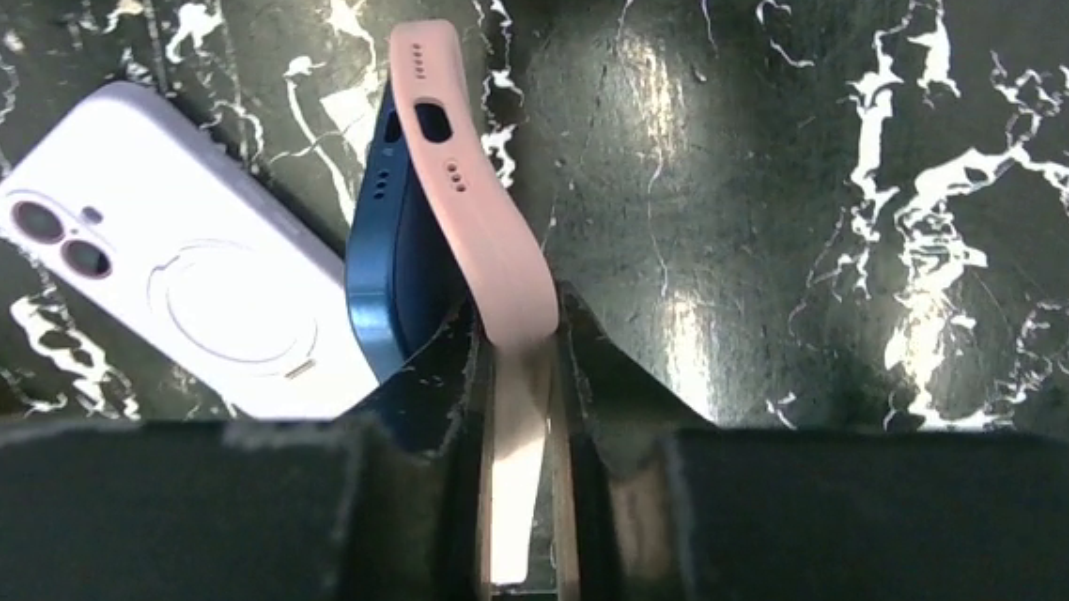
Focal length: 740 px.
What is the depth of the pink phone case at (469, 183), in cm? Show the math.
True size ≈ 1.2 cm
Edge pixels: (426, 200), (495, 173)
Size in pixels = √((495 − 426)² + (200 − 173)²) = 74 px
Depth = focal length × true size ÷ size in pixels = 740 × 1.2 ÷ 74 = 12.0 cm
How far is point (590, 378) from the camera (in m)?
0.093
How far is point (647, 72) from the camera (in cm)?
19.8
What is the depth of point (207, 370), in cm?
26.0
